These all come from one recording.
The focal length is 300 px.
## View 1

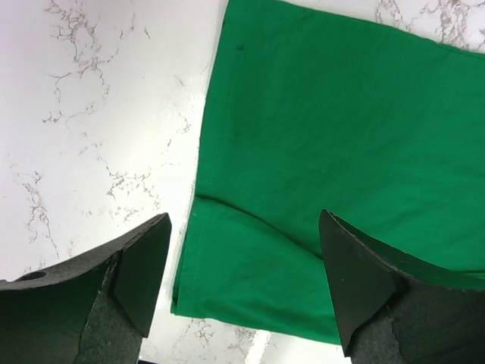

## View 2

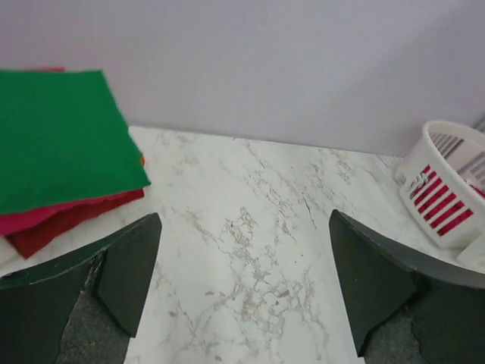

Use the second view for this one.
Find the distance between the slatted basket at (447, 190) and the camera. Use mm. 639 mm
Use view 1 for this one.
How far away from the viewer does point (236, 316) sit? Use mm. 320 mm
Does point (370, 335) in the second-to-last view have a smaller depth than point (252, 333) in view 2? yes
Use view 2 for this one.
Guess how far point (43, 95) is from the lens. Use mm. 365 mm
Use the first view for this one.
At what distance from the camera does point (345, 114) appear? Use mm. 260 mm
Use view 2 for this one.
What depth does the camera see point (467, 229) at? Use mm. 621 mm
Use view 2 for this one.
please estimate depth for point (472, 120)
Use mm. 866 mm
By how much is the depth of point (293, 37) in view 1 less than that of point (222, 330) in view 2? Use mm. 188 mm
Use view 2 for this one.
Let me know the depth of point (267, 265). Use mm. 527 mm
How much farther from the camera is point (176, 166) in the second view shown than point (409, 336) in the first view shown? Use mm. 554 mm
